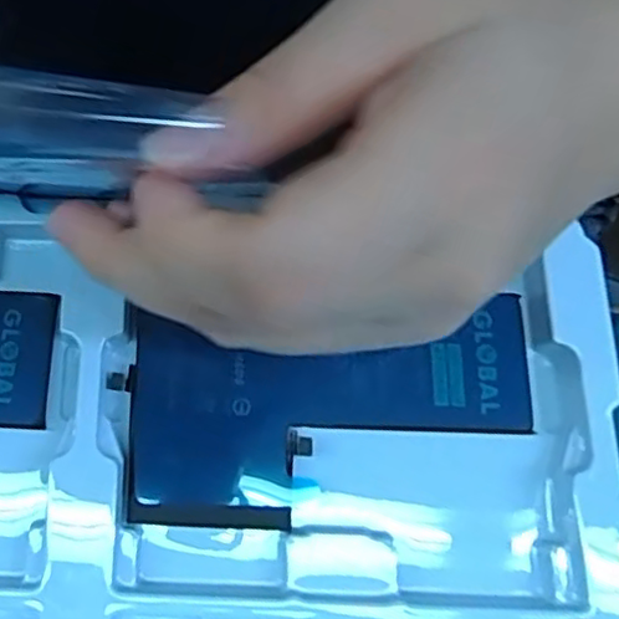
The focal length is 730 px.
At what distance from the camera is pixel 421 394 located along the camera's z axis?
21.3cm

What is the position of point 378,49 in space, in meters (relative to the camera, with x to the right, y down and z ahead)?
(0.012, -0.051, 0.143)

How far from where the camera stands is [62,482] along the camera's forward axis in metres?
0.190

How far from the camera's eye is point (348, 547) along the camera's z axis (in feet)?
0.661

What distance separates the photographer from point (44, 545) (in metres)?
0.187

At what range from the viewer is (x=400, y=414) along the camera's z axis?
212 millimetres

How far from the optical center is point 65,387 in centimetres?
20.4

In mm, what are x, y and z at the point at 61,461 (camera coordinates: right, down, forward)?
(-68, 40, 190)

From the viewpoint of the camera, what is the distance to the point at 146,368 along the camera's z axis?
205 millimetres

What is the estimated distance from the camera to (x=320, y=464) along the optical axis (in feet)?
0.676

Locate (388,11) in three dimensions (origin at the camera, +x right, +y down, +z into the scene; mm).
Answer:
(14, -60, 145)

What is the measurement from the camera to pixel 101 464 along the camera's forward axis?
0.629 ft
